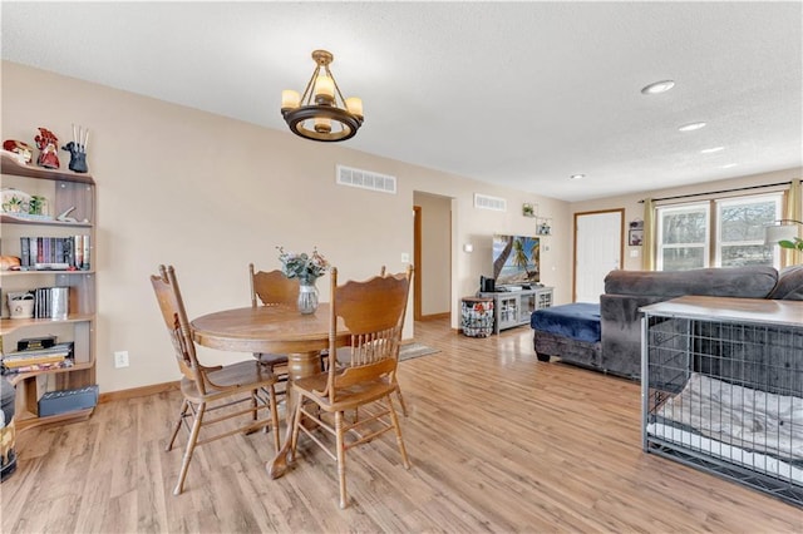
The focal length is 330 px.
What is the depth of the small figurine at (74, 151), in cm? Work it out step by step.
Endpoints: (77, 125), (75, 172)
Physical size ≈ 33.3 cm
Size in the image = sqrt((77 - 75)^2 + (172 - 125)^2) = 47 px
Depth = focal length * physical size / size in the image = 330 * 33.3 / 47 = 233.8 cm
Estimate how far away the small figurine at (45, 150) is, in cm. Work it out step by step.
Endpoints: (45, 128), (47, 168)
Physical size ≈ 27.1 cm
Size in the image = sqrt((47 - 45)^2 + (168 - 128)^2) = 40 px
Depth = focal length * physical size / size in the image = 330 * 27.1 / 40 = 223.6 cm
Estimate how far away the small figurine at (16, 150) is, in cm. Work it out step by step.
Endpoints: (3, 141), (32, 160)
Physical size ≈ 22.5 cm
Size in the image = sqrt((32 - 3)^2 + (160 - 141)^2) = 35 px
Depth = focal length * physical size / size in the image = 330 * 22.5 / 35 = 212.1 cm
